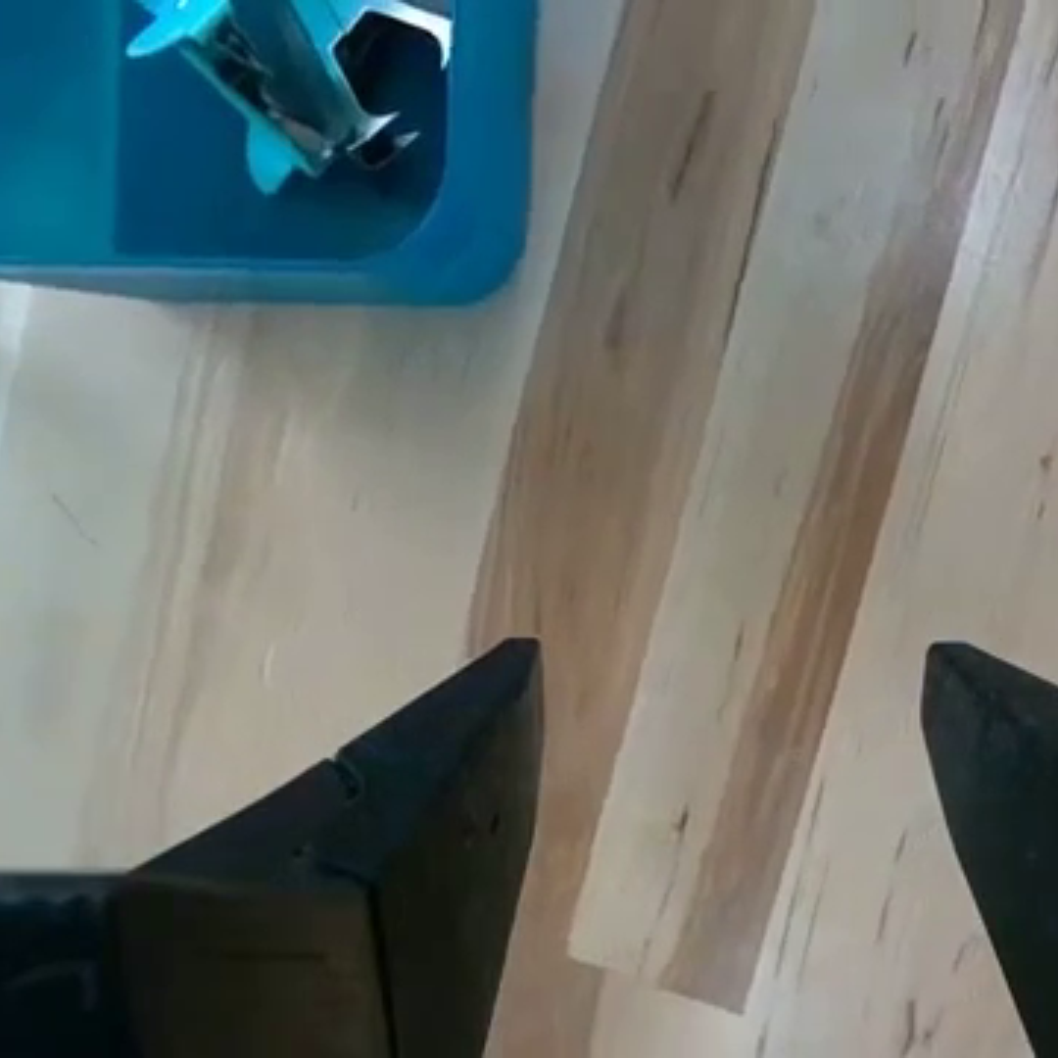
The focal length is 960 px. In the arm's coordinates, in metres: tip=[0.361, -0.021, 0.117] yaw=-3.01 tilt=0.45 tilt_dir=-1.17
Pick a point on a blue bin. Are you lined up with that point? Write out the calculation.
Blue bin: at (27, 157)
Going straight down, the gripper lands at: (758, 660)
Offset right in the picture ≈ -0.165 m
Offset up in the picture ≈ 0.116 m
Picture right, in the arm's axes = (cos(yaw), sin(yaw)) = (cos(-3.01), sin(-3.01)) = (-0.991, -0.131)
Picture up, in the arm's axes = (-sin(yaw), cos(yaw)) = (0.131, -0.991)
Move = offset right × picture right + offset up × picture up = -0.165 × (-0.991, -0.131) + 0.116 × (0.131, -0.991) = (0.179, -0.093) m
New position = tip + move = (0.361, -0.021) + (0.179, -0.093) = (0.540, -0.114) m
Distance to move = √(0.179² + (-0.093)²) = 0.202 m
Lined up (within 0.02 m)? 0.202 ≥ 0.02, so no
